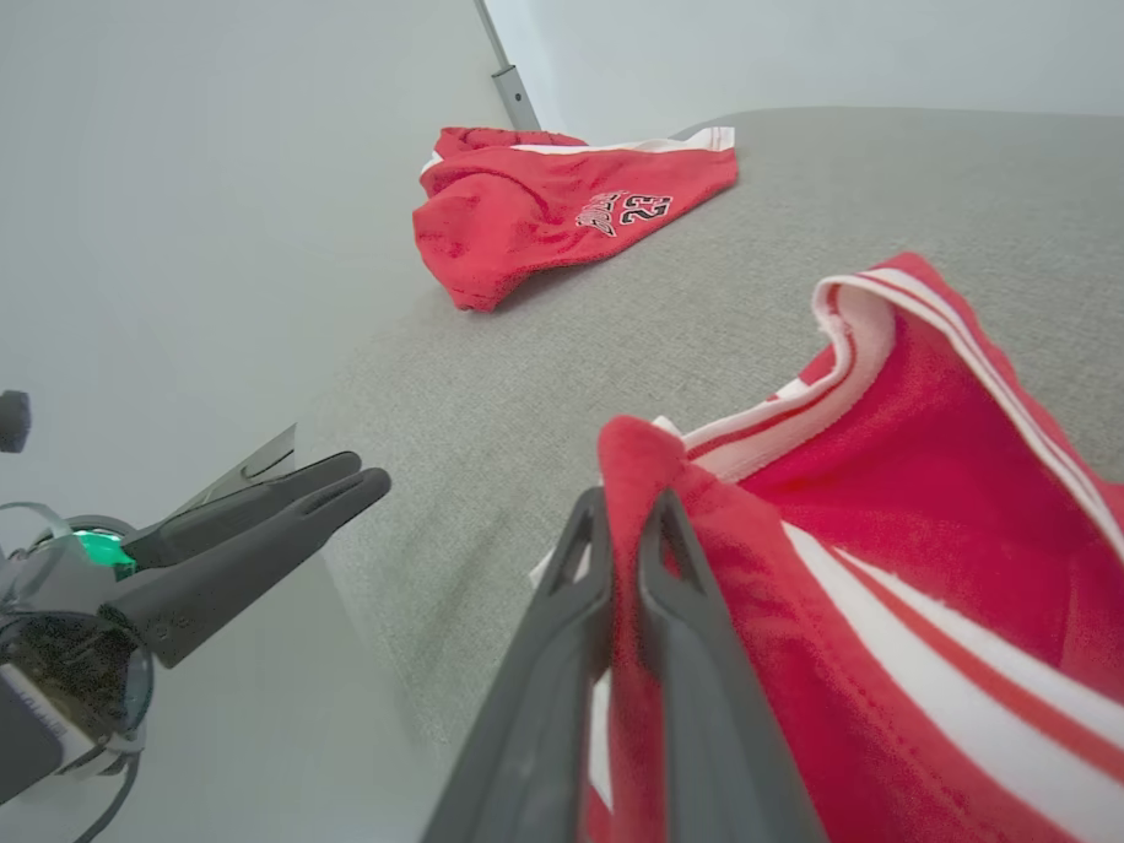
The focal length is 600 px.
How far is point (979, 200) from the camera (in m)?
0.269
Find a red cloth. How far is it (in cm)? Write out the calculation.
Pixel: (541, 204)
Edge pixels: (414, 220), (674, 219)
Span in the image = √((674 - 414)² + (220 - 219)²) = 260 px
Real span ≈ 15.6 cm
Depth = focal length · real span / span in the image = 600 · 15.6 / 260 = 36.0 cm
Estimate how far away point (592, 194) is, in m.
0.402
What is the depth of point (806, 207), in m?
0.316
